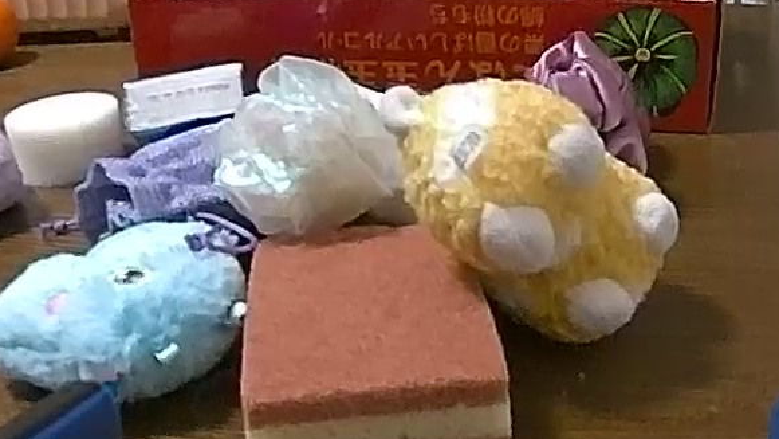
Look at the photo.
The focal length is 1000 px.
Verify: width of the yellow plush @ (515, 180) > 0.93 inches?
[A] Yes
[B] No
=> [A]
What is the Euclidean distance between the red cardboard box @ (404, 10) and the yellow plush @ (515, 180)?
[A] 10.2 inches
[B] 5.5 inches
=> [A]
